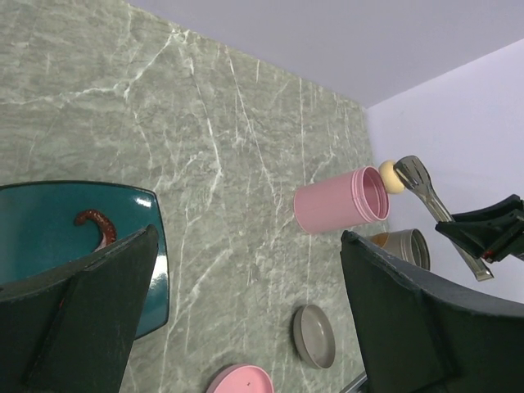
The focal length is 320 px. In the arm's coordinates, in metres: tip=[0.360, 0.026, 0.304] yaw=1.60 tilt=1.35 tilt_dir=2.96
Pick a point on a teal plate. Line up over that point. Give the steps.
Teal plate: at (41, 237)
Spot straight below the gripper: (72, 285)
Gap right in the picture ≈ -0.042 m
Gap up in the picture ≈ 0.043 m
Picture right, in the arm's axes = (cos(yaw), sin(yaw)) = (cos(1.60), sin(1.60)) = (-0.029, 1.000)
Picture up, in the arm's axes = (-sin(yaw), cos(yaw)) = (-1.000, -0.029)
Move = gap right × picture right + gap up × picture up = -0.042 × (-0.029, 1.000) + 0.043 × (-1.000, -0.029) = (-0.042, -0.043) m
Target = tip + move = (0.360, 0.026) + (-0.042, -0.043) = (0.318, -0.017) m
Length of the move = √((-0.042)² + (-0.043)²) = 0.060 m
Lined up before moving (within 0.02 m)? 0.060 ≥ 0.02, so no
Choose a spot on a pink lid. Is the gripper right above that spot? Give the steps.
Pink lid: at (239, 378)
Spot straight below the gripper: (72, 285)
Gap right in the picture ≈ 0.239 m
Gap up in the picture ≈ -0.107 m
Picture right, in the arm's axes = (cos(yaw), sin(yaw)) = (cos(1.60), sin(1.60)) = (-0.029, 1.000)
Picture up, in the arm's axes = (-sin(yaw), cos(yaw)) = (-1.000, -0.029)
Move = gap right × picture right + gap up × picture up = 0.239 × (-0.029, 1.000) + (-0.107) × (-1.000, -0.029) = (0.100, 0.242) m
Target = tip + move = (0.360, 0.026) + (0.100, 0.242) = (0.460, 0.268) m
Length of the move = √(0.100² + 0.242²) = 0.262 m
Lined up (within 0.02 m)? 0.262 ≥ 0.02, so no
